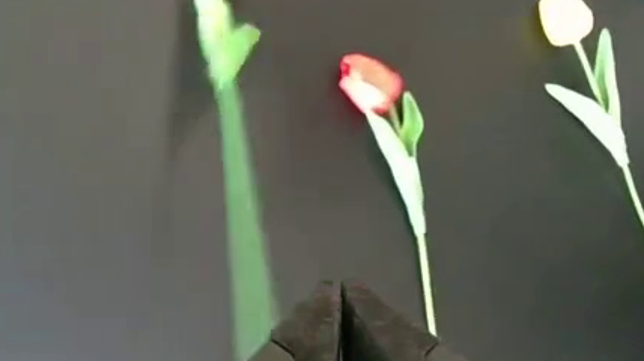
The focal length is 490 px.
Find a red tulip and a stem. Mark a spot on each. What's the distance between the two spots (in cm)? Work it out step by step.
Red tulip: pixel (370, 81), depth ≈ 33.0 cm
Stem: pixel (628, 175), depth ≈ 45.4 cm
Difference across the image ≈ 26.6 cm
Depth difference = 45.4 − 33.0 = 12.4 cm
Distance = √(difference across the image² + depth difference²) = √(26.6² + 12.4²) = 29.3 cm
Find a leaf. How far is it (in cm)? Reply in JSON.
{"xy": [577, 103], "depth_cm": 42.2}
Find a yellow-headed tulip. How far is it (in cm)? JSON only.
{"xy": [563, 11], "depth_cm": 40.2}
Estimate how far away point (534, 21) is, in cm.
41.5
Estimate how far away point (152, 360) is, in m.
0.30
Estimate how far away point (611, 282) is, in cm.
44.7
